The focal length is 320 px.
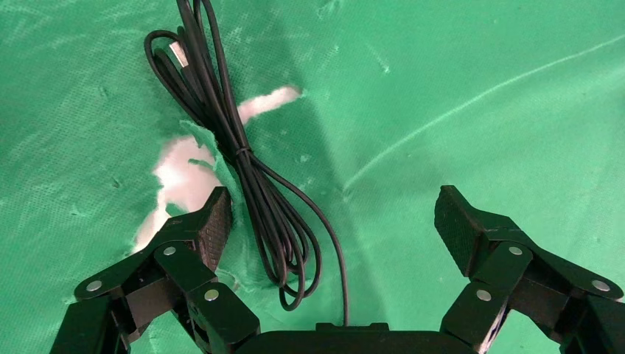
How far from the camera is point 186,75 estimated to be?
0.455 ft

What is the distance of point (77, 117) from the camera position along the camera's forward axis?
5.45 inches

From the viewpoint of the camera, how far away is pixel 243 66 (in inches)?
5.84

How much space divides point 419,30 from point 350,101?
0.05 metres

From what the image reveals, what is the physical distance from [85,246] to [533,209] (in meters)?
0.24

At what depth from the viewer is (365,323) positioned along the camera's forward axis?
0.18 meters

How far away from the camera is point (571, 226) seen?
203mm

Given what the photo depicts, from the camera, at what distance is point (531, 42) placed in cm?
17.7

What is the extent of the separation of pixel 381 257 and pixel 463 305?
101 millimetres

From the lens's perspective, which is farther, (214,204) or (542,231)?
(542,231)

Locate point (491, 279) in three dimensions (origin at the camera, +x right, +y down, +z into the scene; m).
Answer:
(0.047, 0.026, 0.085)

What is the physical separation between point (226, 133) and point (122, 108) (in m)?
0.05

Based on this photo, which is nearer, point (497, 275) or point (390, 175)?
point (497, 275)

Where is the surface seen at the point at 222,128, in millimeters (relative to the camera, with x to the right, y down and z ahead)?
(-41, -23, 142)

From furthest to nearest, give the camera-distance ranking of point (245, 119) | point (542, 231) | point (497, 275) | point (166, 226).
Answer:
point (542, 231)
point (245, 119)
point (166, 226)
point (497, 275)

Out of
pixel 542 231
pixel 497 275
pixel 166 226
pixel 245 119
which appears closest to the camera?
pixel 497 275

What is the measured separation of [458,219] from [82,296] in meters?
0.12

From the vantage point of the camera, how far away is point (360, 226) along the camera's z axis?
17.1 centimetres

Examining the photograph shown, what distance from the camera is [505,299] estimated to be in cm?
7.8

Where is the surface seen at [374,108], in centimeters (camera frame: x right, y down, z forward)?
(3.0, -3.7, 16.4)

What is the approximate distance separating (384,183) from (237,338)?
0.12 meters

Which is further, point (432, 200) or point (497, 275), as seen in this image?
point (432, 200)

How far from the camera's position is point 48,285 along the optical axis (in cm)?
14.5
